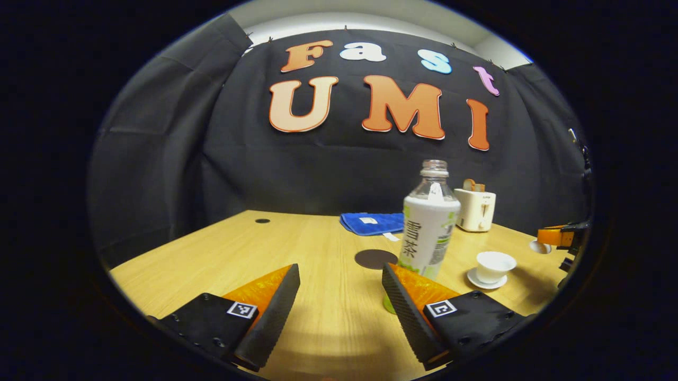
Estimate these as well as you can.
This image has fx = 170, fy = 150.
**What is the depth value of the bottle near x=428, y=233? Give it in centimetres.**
13.8 cm

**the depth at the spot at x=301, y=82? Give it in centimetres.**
63.6 cm

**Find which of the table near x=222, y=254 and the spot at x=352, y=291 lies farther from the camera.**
the table near x=222, y=254

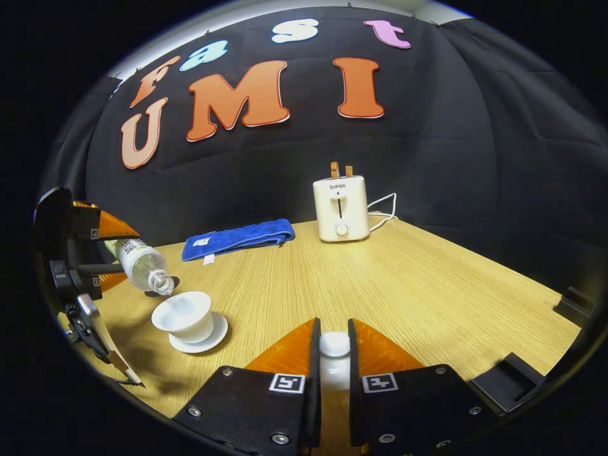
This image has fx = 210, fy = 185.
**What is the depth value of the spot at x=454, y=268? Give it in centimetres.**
28.0 cm

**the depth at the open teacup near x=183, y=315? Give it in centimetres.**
18.9 cm

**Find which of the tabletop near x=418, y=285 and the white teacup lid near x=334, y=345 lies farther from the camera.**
the tabletop

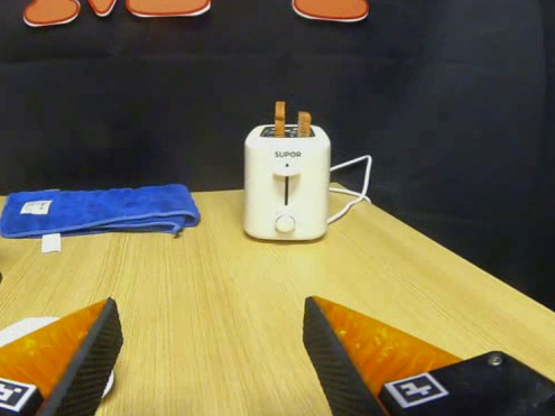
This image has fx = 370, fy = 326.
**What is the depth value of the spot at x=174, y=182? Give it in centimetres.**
75.9 cm

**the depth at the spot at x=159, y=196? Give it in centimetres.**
63.6 cm

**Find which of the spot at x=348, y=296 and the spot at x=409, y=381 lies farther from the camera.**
the spot at x=348, y=296

